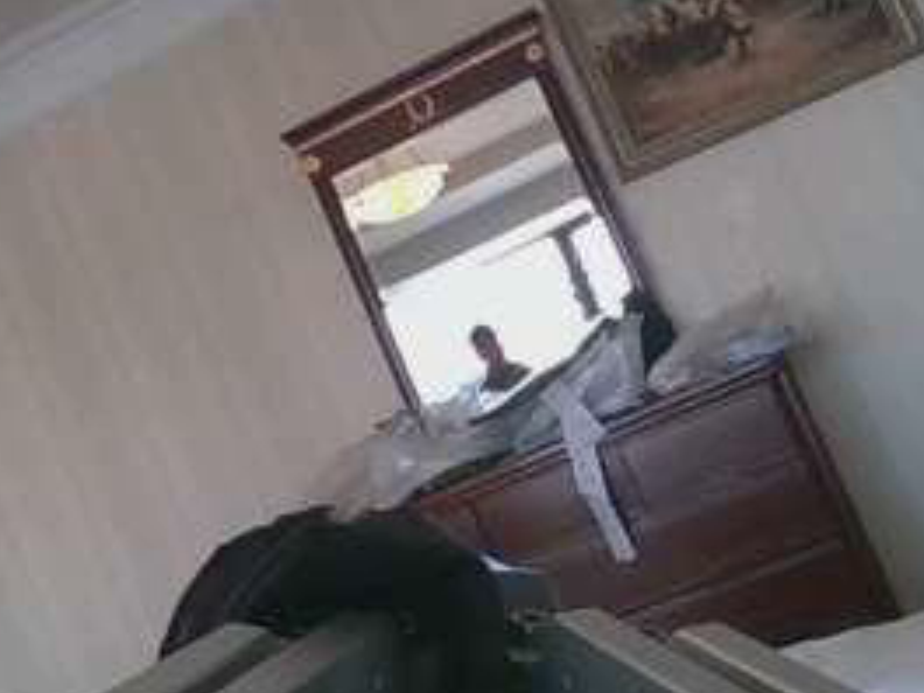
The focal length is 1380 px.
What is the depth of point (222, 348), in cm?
377.7
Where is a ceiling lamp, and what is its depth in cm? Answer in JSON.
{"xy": [397, 197], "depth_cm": 359.1}
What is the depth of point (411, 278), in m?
3.58
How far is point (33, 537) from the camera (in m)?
3.94
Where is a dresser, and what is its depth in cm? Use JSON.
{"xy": [736, 512], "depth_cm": 291.0}
